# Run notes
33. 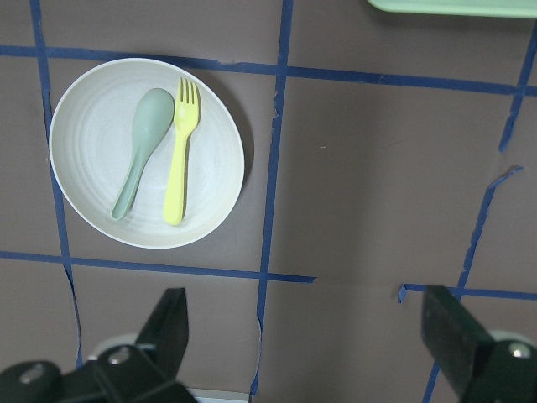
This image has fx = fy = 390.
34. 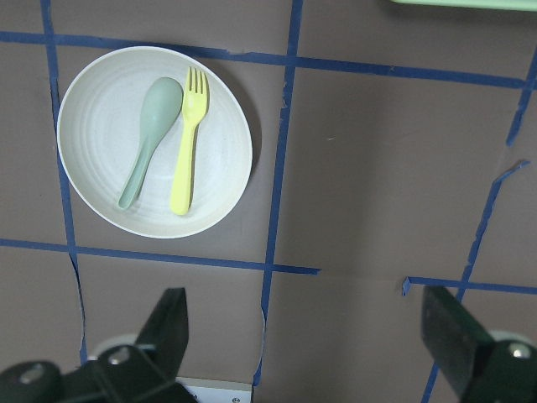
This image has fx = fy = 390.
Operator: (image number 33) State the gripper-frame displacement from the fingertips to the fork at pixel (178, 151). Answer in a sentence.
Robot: Your fingertips get to the fork at pixel (178, 151) if you move the hand 4.7 in left, 1.4 in up and 10.2 in forward.
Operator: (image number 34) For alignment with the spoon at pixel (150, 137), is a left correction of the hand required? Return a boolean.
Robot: true
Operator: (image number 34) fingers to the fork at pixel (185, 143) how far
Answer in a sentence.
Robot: The separation between the fingertips and the fork at pixel (185, 143) measures 11.4 in.
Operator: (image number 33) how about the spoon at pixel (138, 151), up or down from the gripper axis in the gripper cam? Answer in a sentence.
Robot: Judging by the wrist camera, the tool tip reaches alignment with the spoon at pixel (138, 151) by moving up.
